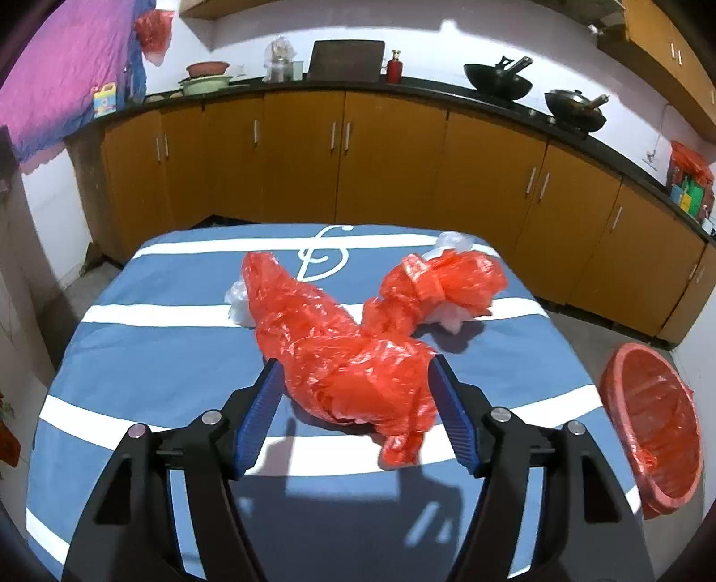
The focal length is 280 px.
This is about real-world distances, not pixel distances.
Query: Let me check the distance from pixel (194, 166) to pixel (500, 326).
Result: Roughly 145.8 centimetres.
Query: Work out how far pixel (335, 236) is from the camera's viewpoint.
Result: That's 37.7 centimetres.
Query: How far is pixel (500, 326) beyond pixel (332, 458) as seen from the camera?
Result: Pixel (500, 326) is 10.8 centimetres farther back.
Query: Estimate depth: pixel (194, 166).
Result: Roughly 111.5 centimetres from the viewpoint.
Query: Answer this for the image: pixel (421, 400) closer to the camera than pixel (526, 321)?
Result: yes
